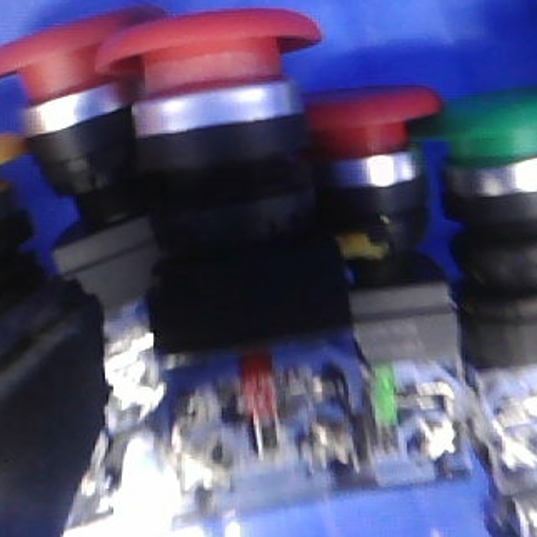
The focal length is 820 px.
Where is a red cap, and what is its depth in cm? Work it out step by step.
Location: (52, 60)
Edge pixels: (63, 25), (82, 89)
Apparent size = sqrt((82 - 63)^2 + (89 - 25)^2) = 67 px
True size ≈ 1.2 cm
Distance from the camera = focal length * true size / apparent size = 820 * 1.2 / 67 = 14.7 cm
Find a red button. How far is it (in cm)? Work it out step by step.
Location: (224, 47)
Edge pixels: (96, 62), (320, 37)
Apparent size = sqrt((320 - 96)^2 + (62 - 37)^2) = 225 px
True size ≈ 3.7 cm
Distance from the camera = focal length * true size / apparent size = 820 * 3.7 / 225 = 13.5 cm
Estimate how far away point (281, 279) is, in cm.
12.7
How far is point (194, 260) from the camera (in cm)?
13.0
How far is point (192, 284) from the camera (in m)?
0.127
